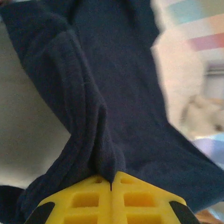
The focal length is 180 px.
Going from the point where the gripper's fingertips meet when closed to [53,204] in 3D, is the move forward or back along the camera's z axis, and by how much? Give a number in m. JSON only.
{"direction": "back", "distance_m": 0.032}

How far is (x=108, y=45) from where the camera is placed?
36.3 centimetres

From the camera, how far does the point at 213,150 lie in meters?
0.75

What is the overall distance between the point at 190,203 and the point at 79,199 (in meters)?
0.35

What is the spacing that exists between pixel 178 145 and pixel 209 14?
373mm

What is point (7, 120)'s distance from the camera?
0.842 ft

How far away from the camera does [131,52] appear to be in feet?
1.34

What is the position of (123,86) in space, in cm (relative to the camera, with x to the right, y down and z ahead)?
(2.4, -5.4, 39.3)

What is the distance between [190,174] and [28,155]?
0.32 metres

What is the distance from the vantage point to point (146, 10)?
0.43m

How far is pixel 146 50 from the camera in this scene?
0.44m

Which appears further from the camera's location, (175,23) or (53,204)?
(175,23)

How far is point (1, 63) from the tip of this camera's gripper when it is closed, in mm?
234

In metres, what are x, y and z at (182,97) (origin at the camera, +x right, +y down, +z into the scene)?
(0.250, -0.052, 0.654)

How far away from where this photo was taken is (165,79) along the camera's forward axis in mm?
553

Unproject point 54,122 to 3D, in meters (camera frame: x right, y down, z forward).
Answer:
(-0.097, 0.019, 0.310)

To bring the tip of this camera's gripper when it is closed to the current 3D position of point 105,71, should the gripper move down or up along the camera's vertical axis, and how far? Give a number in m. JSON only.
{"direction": "up", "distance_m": 0.115}

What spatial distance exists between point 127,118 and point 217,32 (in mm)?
430

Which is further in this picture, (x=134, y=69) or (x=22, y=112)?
(x=134, y=69)

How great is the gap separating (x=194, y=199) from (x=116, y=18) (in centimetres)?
39.5

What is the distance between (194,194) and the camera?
1.185 ft

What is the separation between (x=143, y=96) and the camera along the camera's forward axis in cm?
44.1

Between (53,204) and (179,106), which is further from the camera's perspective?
(179,106)

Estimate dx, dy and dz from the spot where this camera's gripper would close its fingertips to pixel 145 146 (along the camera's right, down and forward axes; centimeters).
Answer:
(7.5, 4.2, 32.0)

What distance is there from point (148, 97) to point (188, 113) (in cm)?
30.3

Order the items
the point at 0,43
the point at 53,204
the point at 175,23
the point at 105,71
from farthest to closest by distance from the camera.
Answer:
the point at 175,23
the point at 105,71
the point at 0,43
the point at 53,204

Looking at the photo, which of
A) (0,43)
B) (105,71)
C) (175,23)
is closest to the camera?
(0,43)
